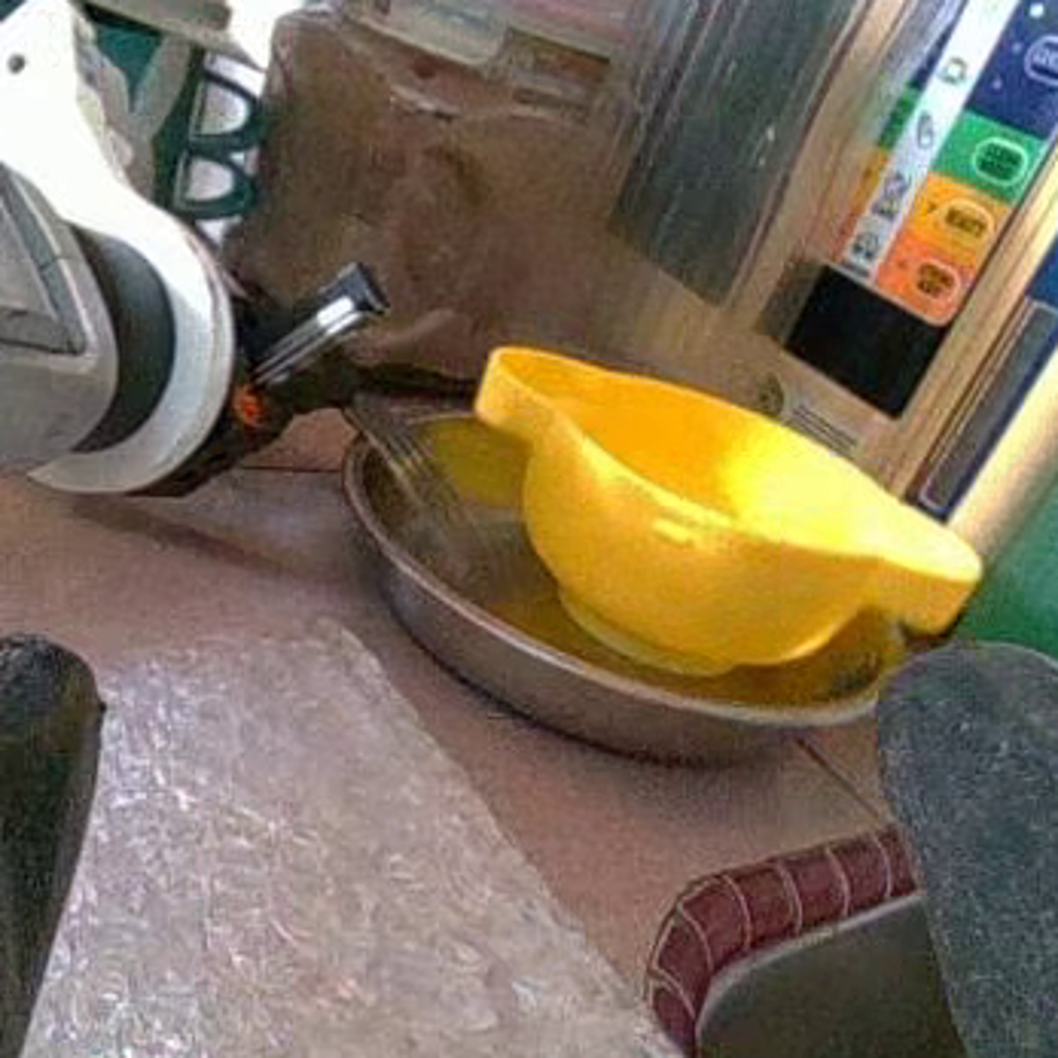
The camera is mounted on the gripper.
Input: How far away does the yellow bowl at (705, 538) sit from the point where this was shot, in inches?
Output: Approximately 11.8 in.
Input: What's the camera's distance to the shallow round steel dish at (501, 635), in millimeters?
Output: Approximately 282 mm.
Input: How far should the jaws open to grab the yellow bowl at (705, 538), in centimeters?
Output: Approximately 11.8 cm.
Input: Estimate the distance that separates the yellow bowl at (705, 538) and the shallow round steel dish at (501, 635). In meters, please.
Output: Approximately 0.060 m.
